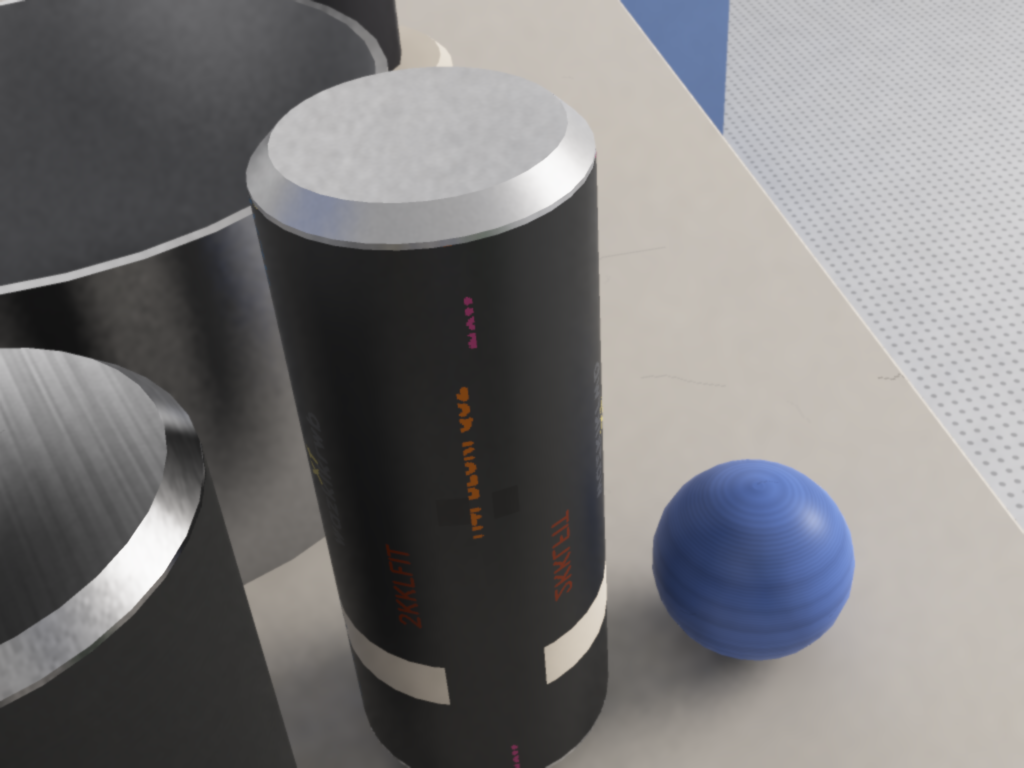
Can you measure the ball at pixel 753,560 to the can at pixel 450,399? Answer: I'd say 3.5 in.
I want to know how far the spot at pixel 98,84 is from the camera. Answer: 14.6 in.
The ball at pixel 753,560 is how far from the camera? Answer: The depth is 9.4 in.
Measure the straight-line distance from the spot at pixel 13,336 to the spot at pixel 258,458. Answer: roughly 2.5 in
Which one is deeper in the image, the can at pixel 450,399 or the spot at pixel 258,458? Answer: Probably the spot at pixel 258,458.
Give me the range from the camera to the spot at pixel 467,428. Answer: Roughly 7.2 in from the viewpoint.
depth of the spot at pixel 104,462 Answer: Maybe 6.3 in.
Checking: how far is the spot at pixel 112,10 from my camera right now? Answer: About 14.1 in.
